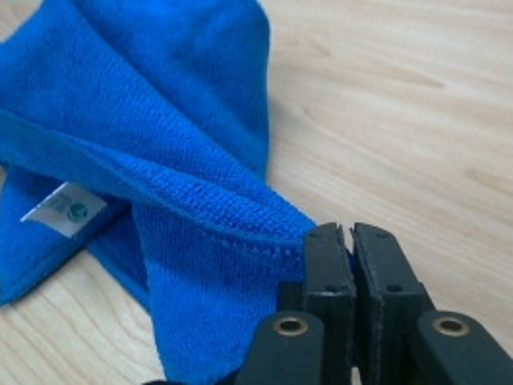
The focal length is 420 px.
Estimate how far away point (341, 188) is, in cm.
18.9
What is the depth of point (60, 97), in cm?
15.7
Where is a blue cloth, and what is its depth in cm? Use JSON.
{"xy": [111, 101], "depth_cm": 15.6}
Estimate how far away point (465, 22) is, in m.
0.259
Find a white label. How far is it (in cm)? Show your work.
Position in the image: (72, 206)
Edges: (50, 196), (79, 230)
Span in the image = sqrt((79 - 50)^2 + (230 - 196)^2) = 45 px
Actual span ≈ 1.7 cm
Depth = focal length * actual span / span in the image = 420 * 1.7 / 45 = 15.9 cm
